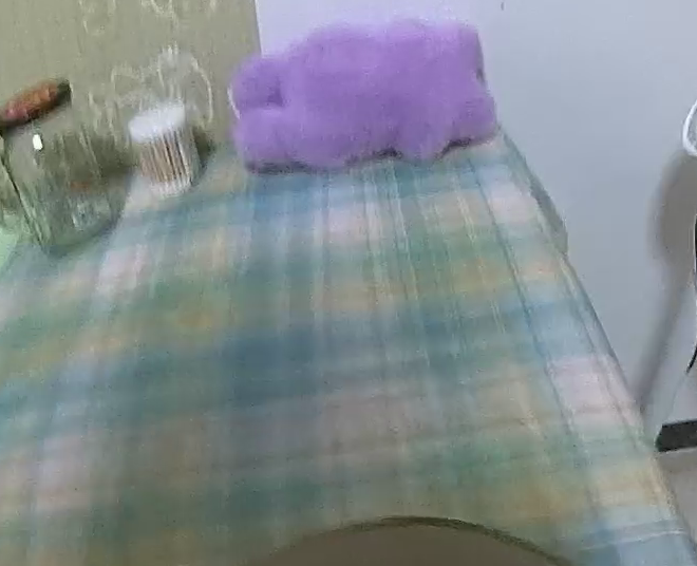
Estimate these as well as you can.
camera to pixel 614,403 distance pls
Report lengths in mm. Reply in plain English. Along the camera's viewing axis, pixel 614,403 is 339 mm out.
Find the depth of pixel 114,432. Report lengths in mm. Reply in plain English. The z-distance from the camera to pixel 114,432 is 380 mm.
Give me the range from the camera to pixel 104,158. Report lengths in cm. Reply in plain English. The depth of pixel 104,158 is 64.9 cm.
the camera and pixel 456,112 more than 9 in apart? Yep
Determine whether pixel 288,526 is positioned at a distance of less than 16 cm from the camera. Nope
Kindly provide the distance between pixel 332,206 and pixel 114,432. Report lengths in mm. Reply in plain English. Pixel 332,206 and pixel 114,432 sit about 249 mm from each other.
